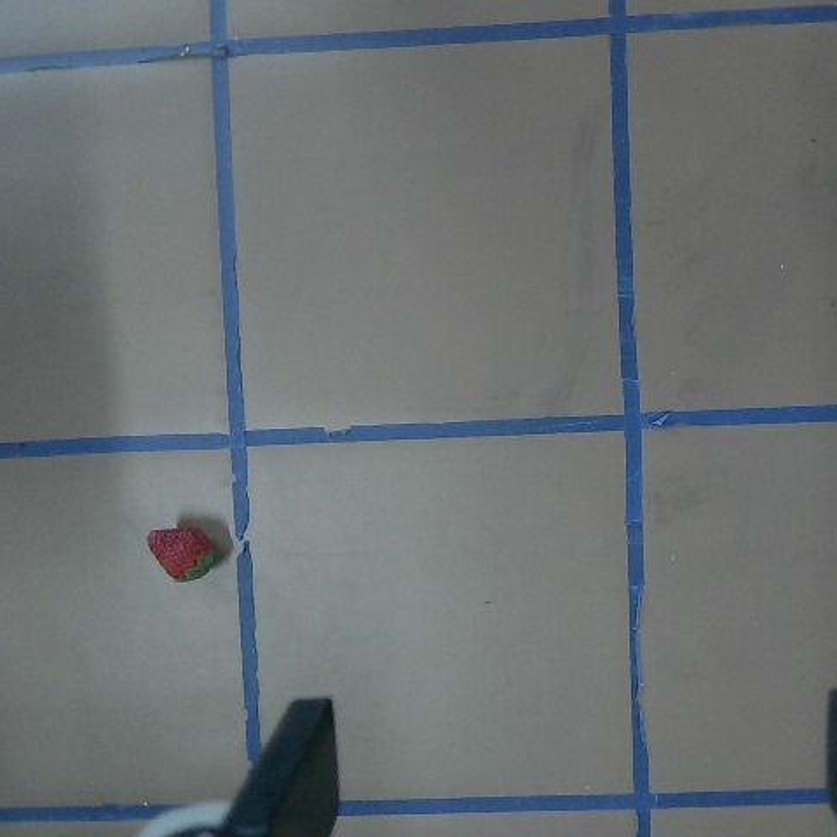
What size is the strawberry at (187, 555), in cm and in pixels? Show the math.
Real span ≈ 3.4 cm
Endpoints: (169, 528), (201, 576)
Span in pixels = √((201 - 169)² + (576 - 528)²) = 58 px
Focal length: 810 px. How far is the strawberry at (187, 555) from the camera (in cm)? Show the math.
Distance = focal length × real span / span in pixels = 810 × 3.4 / 58 = 47.5 cm
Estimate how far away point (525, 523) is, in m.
0.499
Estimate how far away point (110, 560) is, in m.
0.508
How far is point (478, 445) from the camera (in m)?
0.497
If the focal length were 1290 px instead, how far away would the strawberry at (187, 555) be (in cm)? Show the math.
Distance = focal length × real span / span in pixels = 1290 × 3.4 / 58 = 75.6 cm
